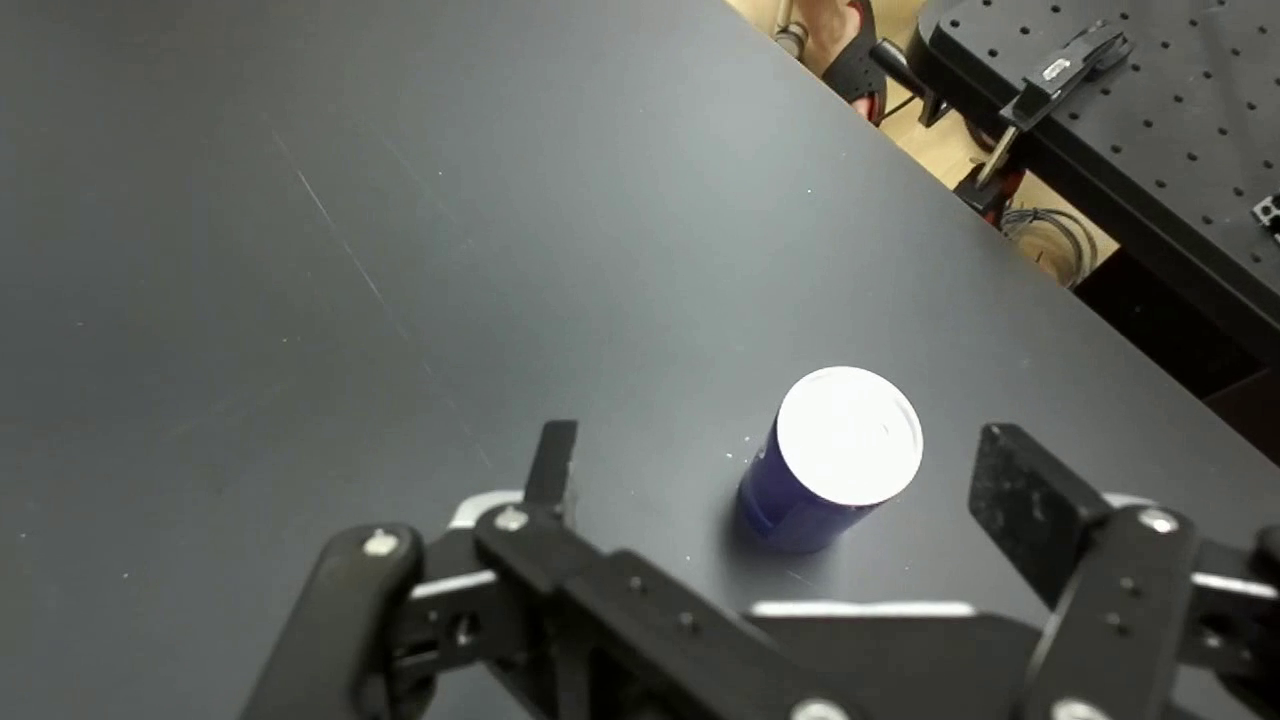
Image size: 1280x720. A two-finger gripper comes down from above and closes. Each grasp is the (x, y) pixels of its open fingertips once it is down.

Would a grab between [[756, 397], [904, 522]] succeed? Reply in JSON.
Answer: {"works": true}

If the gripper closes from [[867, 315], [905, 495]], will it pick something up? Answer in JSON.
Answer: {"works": false, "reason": "slips"}

